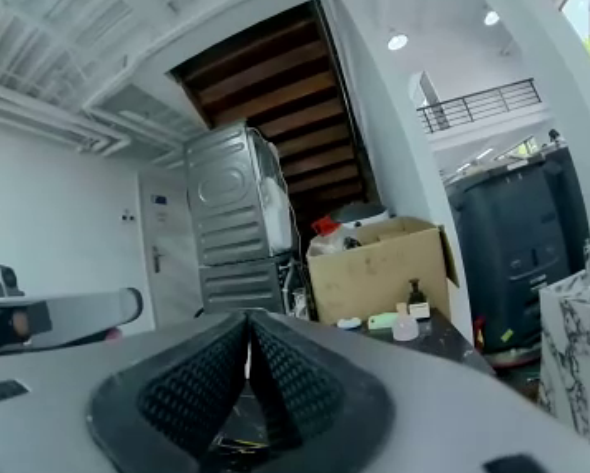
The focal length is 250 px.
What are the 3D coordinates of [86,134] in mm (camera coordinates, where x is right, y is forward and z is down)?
(-2015, 1762, -915)

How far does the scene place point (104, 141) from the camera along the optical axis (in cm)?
195.7

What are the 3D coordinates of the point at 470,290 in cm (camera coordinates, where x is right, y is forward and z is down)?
(94.2, 126.6, 31.7)

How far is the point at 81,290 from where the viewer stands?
71.43 inches

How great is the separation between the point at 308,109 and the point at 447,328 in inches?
79.91

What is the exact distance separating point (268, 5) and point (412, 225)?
1.605m

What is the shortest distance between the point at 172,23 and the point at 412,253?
6.302 feet

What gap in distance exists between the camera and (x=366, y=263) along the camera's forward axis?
969mm

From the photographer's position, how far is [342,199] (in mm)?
3084

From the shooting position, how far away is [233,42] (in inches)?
60.15

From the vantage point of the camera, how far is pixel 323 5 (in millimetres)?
1476

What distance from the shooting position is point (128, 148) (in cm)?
239.6

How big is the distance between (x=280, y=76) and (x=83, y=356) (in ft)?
7.188

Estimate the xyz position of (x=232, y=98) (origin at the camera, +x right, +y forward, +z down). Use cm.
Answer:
(-52.8, 189.4, -119.5)

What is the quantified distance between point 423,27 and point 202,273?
9.423 feet

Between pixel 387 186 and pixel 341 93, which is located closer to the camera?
pixel 341 93

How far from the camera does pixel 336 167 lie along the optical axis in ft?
9.090

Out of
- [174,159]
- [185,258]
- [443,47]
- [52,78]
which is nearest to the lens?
[52,78]

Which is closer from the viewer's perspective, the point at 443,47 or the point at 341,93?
the point at 341,93

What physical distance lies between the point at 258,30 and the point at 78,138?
2.074 m

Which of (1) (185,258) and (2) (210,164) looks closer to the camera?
(2) (210,164)

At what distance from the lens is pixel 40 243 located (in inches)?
58.66

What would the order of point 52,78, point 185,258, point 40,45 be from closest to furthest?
point 40,45
point 52,78
point 185,258
